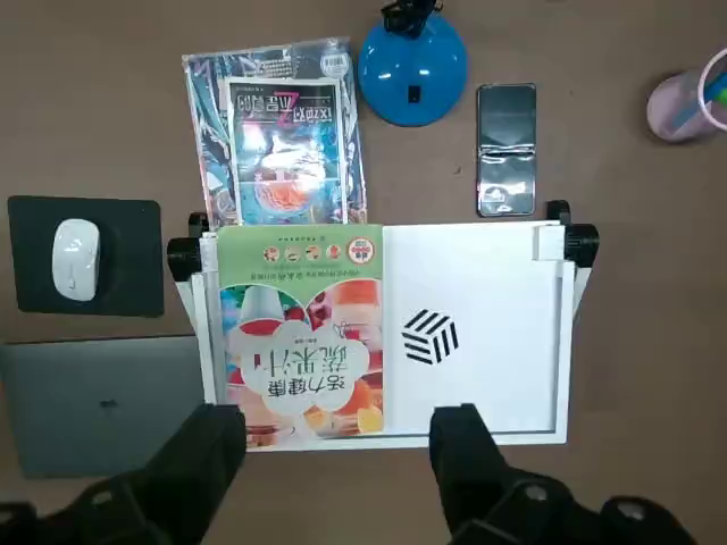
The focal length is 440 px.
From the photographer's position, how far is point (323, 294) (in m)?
0.47

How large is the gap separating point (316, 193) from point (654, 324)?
0.51 m

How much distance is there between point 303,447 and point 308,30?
20.24 inches

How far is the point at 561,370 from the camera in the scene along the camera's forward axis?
496 mm

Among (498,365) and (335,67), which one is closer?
(498,365)

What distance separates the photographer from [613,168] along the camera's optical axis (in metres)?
0.58

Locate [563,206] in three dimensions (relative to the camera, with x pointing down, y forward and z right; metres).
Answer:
(-0.091, 0.560, 0.252)

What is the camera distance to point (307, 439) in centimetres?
49.7

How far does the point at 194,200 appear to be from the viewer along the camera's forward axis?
1.941ft

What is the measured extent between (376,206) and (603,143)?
0.31 metres

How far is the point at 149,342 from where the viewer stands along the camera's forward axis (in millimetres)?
617

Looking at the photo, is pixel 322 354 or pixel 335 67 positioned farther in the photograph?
pixel 335 67

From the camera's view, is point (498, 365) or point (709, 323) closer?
point (498, 365)

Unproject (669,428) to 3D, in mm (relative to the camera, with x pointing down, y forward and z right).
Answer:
(224, 643, 447)

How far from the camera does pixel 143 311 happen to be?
61.8 cm

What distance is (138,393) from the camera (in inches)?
24.78

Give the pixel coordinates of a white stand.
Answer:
(477, 329)

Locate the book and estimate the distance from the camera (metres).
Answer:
(302,334), 0.467 metres

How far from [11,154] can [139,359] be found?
32.1 centimetres
